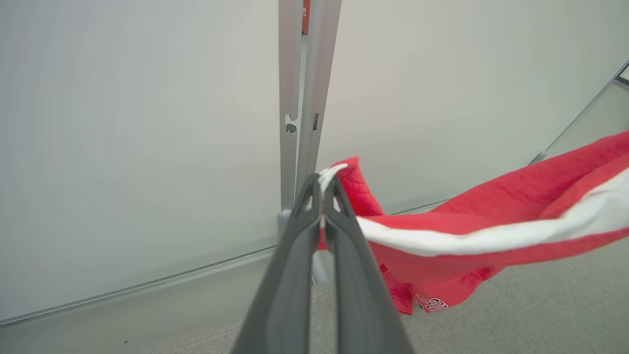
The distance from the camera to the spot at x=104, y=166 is 34.6 cm.
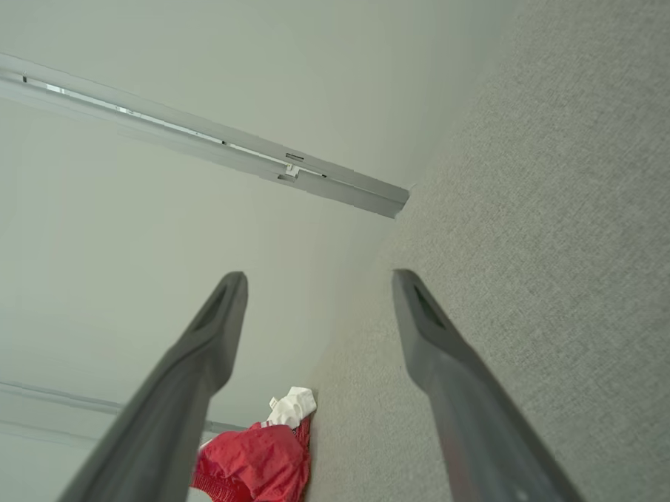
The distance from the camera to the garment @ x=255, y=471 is 44.2 cm.
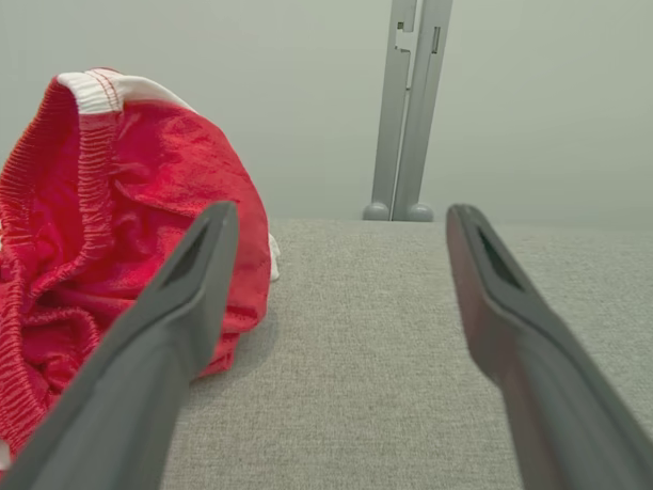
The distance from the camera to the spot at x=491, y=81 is 70.3 cm.
